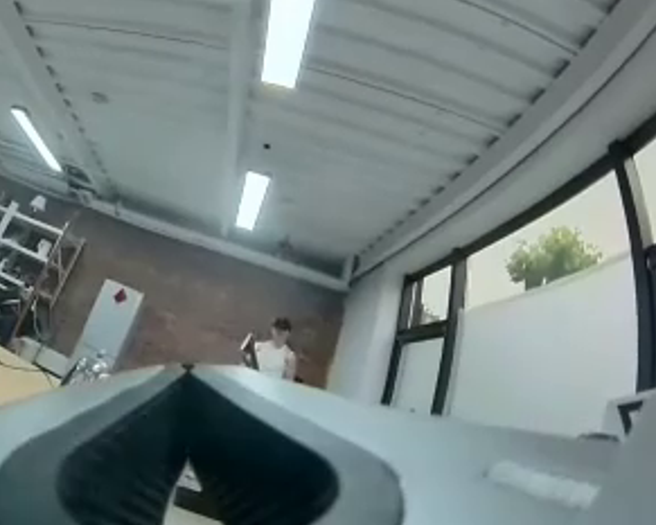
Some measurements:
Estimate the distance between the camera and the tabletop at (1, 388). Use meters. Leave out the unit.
0.54
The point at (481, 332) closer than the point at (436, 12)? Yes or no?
no
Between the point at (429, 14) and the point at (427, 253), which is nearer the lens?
point at (429, 14)
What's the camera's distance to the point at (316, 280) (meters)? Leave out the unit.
3.79
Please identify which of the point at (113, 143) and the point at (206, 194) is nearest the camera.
point at (113, 143)
